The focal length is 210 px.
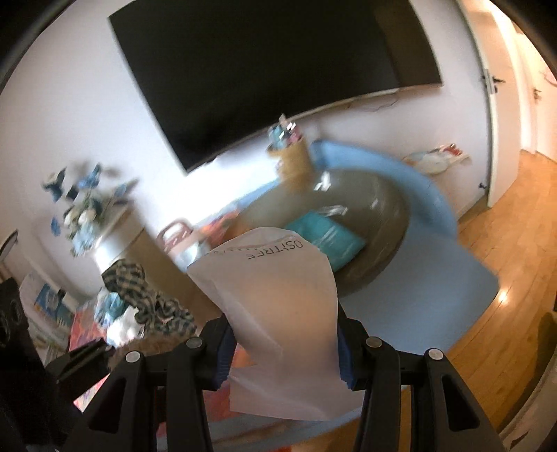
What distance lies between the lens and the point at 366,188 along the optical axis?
311 millimetres

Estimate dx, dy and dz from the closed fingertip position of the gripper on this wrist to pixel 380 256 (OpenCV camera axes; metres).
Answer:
(0.099, -0.026, 0.070)

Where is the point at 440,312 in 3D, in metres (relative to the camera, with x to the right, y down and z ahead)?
(0.179, 0.075, 0.184)

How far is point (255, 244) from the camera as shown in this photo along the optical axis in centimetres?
10.9

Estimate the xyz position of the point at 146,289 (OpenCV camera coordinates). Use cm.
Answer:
(-8.5, 2.8, 11.5)

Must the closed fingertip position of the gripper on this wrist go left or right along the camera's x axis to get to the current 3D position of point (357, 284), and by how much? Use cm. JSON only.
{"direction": "right", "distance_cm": 7.2}

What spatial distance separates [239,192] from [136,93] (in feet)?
1.428

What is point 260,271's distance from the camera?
0.316 feet

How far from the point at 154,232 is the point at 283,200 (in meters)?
0.444

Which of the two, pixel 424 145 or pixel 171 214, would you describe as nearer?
pixel 171 214

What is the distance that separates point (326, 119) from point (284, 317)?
65.9 cm

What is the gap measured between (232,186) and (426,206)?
0.503 m

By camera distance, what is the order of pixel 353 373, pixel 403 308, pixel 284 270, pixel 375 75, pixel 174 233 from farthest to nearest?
1. pixel 375 75
2. pixel 174 233
3. pixel 403 308
4. pixel 284 270
5. pixel 353 373

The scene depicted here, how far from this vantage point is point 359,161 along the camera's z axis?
1.290ft

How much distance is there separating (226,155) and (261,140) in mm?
107

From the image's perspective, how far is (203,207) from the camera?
0.601m

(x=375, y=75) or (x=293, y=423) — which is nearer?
(x=293, y=423)

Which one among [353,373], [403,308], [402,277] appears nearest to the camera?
[353,373]

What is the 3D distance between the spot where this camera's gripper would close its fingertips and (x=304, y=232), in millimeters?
236

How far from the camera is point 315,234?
345mm

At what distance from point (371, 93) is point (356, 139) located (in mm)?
193

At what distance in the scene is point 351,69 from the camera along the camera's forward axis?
40.8 centimetres

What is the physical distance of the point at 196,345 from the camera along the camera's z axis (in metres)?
0.075

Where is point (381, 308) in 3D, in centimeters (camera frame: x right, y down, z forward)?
(11.6, 7.2, 22.2)

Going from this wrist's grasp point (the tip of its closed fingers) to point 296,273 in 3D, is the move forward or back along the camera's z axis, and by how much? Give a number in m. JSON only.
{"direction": "back", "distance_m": 0.032}

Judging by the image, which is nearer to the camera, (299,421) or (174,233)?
(299,421)

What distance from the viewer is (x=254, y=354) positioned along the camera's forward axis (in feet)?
0.302
